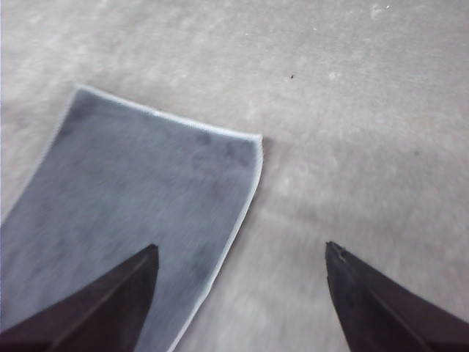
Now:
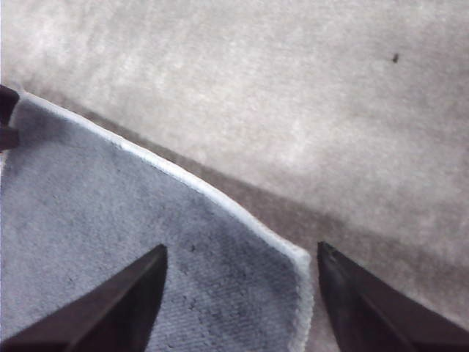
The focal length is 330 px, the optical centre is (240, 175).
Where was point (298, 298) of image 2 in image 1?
[253, 169]
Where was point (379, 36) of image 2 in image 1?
[285, 68]
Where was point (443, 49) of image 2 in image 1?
[310, 74]
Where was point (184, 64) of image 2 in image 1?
[189, 75]
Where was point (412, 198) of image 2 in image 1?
[298, 128]
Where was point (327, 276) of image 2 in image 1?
on the gripper
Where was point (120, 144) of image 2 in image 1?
[152, 113]
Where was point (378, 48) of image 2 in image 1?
[285, 73]
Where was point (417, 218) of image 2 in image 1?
[300, 135]
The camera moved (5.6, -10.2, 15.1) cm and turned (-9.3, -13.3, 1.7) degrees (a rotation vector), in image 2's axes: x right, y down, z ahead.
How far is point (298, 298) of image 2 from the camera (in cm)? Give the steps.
Same point in image 1: (253, 169)
Lens distortion: small
With the camera's turn undone = (253, 169) rotated by (9.3, 13.3, -1.7) degrees = (332, 112)
Shift in y = 112 - 298 = -186 px
Pixels from centre = 112 - 175 = -63 px
Depth = (focal length × move down - pixels from centre × move ahead) / shift = (330 × (-10.2) - (-63) × 15.1) / (-186) = (-3366 - (-951.3)) / (-186) = -2414.7 / (-186) = 13.0 cm
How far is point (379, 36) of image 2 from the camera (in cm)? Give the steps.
Same point in image 1: (285, 68)
Lens distortion: small
With the camera's turn undone = (285, 68) rotated by (9.3, 13.3, -1.7) degrees = (369, -7)
Shift in y = -7 - 36 = -43 px
Pixels from centre = -7 - 175 = -182 px
Depth = (focal length × move down - pixels from centre × move ahead) / shift = (330 × (-10.2) - (-182) × 15.1) / (-43) = (-3366 - (-2748.2)) / (-43) = -617.8 / (-43) = 14.4 cm
